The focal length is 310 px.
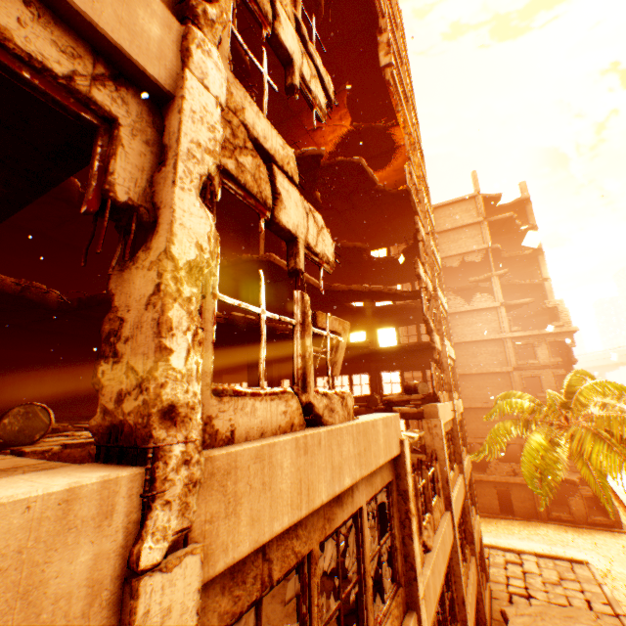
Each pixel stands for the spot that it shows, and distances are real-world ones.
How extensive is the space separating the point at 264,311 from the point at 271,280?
11.6 metres

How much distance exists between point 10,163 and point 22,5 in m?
2.11

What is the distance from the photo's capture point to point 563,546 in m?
21.7

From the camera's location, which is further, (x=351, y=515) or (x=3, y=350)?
(x=3, y=350)

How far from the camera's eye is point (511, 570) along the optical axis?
1764cm

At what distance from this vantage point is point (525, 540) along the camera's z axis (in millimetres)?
22781

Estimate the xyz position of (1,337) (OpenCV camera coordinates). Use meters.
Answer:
(-10.28, 0.82, 10.33)

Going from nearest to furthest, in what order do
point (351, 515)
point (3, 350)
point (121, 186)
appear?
1. point (121, 186)
2. point (351, 515)
3. point (3, 350)

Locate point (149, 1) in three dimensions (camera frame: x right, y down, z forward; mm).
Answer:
(-1085, -2063, 2072)

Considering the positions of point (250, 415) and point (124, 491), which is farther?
point (250, 415)

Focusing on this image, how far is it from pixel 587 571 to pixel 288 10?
90.4 ft

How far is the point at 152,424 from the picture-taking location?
161 cm

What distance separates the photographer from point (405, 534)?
208 inches

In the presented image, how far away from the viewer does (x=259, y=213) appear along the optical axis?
3234 millimetres

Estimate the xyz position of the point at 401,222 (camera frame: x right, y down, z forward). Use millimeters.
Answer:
(5979, -6111, 21141)

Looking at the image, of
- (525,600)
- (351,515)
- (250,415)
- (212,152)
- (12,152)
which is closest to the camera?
(212,152)

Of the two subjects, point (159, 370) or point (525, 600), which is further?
point (525, 600)

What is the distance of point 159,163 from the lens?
2107 mm

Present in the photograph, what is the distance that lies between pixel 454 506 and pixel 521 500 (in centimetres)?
2325

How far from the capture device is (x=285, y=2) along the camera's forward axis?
450 cm

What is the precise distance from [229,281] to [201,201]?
12.7 metres

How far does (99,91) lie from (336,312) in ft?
60.8

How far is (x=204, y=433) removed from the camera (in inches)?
81.7
